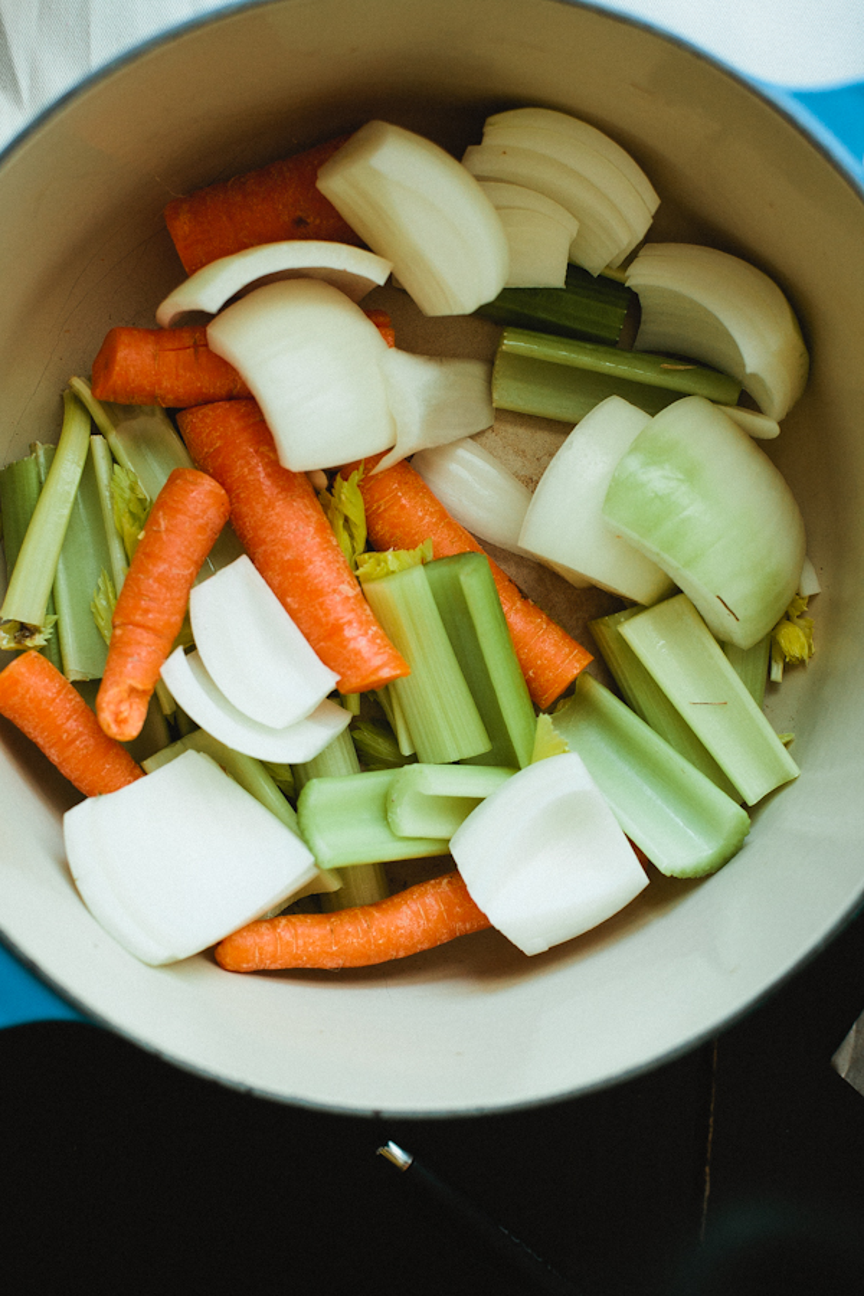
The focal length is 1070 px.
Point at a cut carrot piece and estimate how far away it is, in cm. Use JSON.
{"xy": [293, 542], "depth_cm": 31.9}
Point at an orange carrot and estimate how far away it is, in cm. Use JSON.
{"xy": [174, 365], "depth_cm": 31.5}
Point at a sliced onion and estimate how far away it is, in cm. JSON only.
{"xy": [182, 858], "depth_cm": 30.3}
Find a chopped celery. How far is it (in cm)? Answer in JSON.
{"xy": [484, 657], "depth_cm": 31.8}
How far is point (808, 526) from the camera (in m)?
0.336
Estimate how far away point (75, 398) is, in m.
0.323
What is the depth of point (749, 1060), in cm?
34.7
